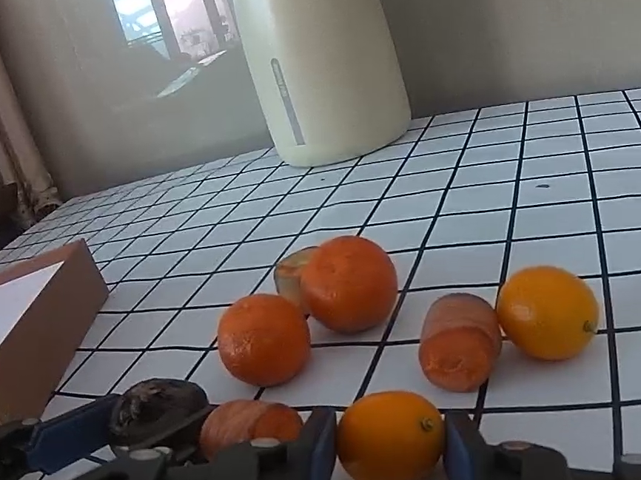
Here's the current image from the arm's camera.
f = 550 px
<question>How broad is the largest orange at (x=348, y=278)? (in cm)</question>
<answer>4.1 cm</answer>
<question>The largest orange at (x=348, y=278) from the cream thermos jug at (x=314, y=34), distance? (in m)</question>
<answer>0.284 m</answer>
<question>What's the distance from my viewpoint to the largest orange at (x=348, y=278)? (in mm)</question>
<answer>228 mm</answer>
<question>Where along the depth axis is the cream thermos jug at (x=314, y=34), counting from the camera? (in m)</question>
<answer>0.417 m</answer>
